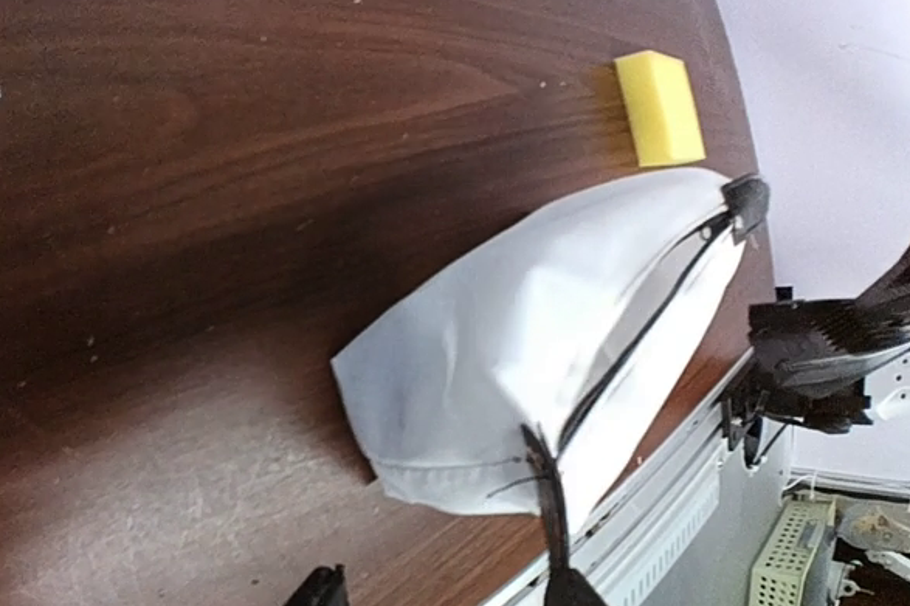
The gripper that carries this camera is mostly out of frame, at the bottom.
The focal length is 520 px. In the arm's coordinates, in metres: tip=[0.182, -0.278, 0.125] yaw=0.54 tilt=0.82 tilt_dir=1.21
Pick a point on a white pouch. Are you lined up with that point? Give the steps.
White pouch: at (501, 343)
Spot straight below the gripper: (248, 473)
Offset right in the image ≈ 0.038 m
Offset up in the image ≈ 0.050 m
Image right, in the arm's axes = (cos(yaw), sin(yaw)) = (cos(0.54), sin(0.54)) = (0.858, 0.514)
Image up, in the arm's axes = (-sin(yaw), cos(yaw)) = (-0.514, 0.858)
Move = offset right * image right + offset up * image up = 0.038 * (0.858, 0.514) + 0.050 * (-0.514, 0.858) = (0.007, 0.062) m
New position = tip + move = (0.182, -0.278) + (0.007, 0.062) = (0.189, -0.216) m
Length of the move = sqrt(0.007^2 + 0.062^2) = 0.062 m
Lined up (within 0.02 m)? 0.062 >= 0.02, so no
